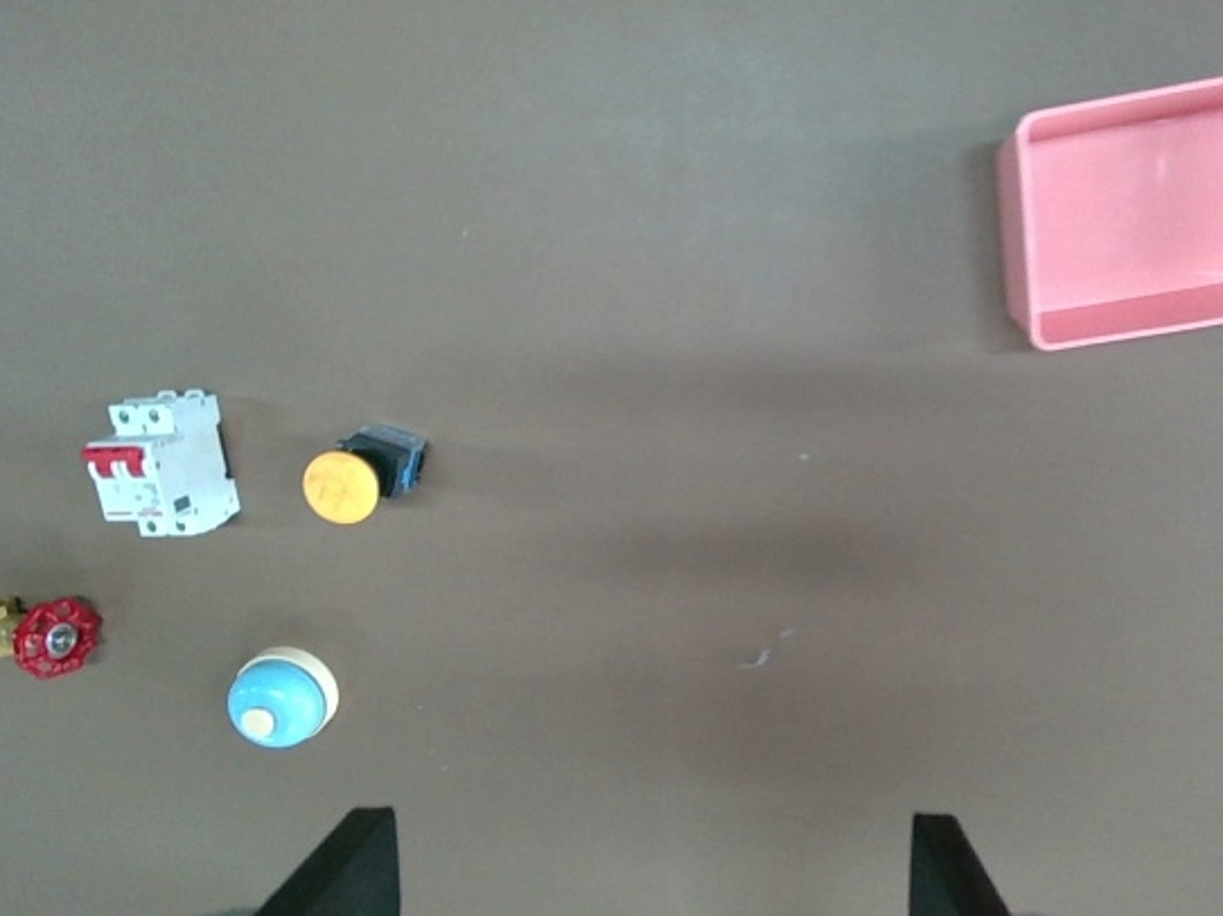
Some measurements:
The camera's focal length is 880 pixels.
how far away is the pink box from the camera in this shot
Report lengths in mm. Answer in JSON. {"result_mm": 462}
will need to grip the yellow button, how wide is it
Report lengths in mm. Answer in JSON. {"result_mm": 39}
